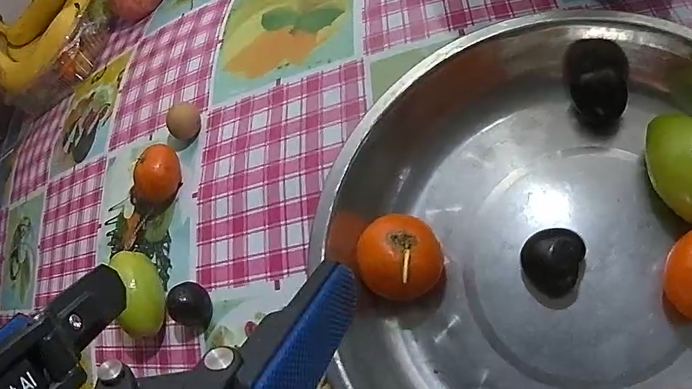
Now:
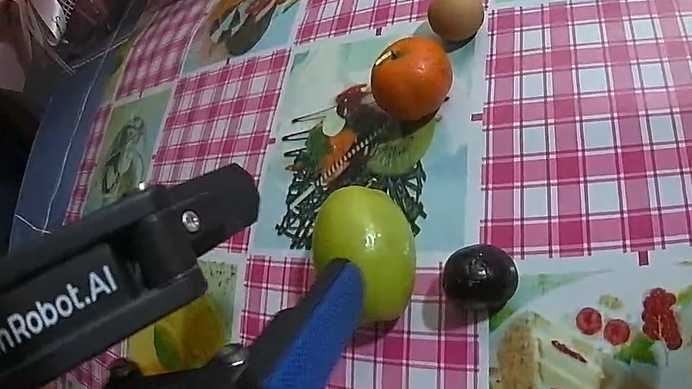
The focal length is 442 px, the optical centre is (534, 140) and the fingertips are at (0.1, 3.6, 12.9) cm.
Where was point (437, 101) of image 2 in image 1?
[172, 187]
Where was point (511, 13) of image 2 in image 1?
[219, 112]
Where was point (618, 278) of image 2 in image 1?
[264, 300]
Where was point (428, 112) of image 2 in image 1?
[167, 196]
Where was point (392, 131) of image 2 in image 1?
[156, 211]
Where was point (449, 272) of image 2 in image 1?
[167, 302]
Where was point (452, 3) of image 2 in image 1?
[175, 115]
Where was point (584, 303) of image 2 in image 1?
[247, 318]
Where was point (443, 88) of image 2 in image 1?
[174, 178]
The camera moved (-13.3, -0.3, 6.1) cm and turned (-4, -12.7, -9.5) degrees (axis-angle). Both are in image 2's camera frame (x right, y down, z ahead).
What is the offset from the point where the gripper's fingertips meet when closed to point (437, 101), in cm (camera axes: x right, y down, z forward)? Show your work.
In image 1: (172, 187)
Lens distortion: too large to triangulate
Depth by eye ≈ 18.3 cm
Right of the camera = (x − centre x) × depth / focal length = (437 − 534) × 18.3 / 442 = -4.0 cm
Down from the camera = (y − centre y) × depth / focal length = (101 − 140) × 18.3 / 442 = -1.6 cm
From the fingertips = (right, down, depth) − fingertips = (-4.0, -1.6, 18.3) − (0.1, 3.6, 12.9) = (-4.1, -5.2, 5.4) cm
If I closed now, would that point be between the fingertips? no
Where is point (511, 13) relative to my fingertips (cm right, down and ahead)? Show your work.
In image 1: (219, 112)
Lens distortion: too large to triangulate
Depth by eye ≈ 21.3 cm
Right of the camera ≈ -1.1 cm
Down from the camera ≈ -6.3 cm
From the fingertips = (right, down, depth) − fingertips = (-1.1, -6.3, 21.3) − (0.1, 3.6, 12.9) = (-1.2, -9.9, 8.4) cm
If I closed now, would that point be between the fingertips? no
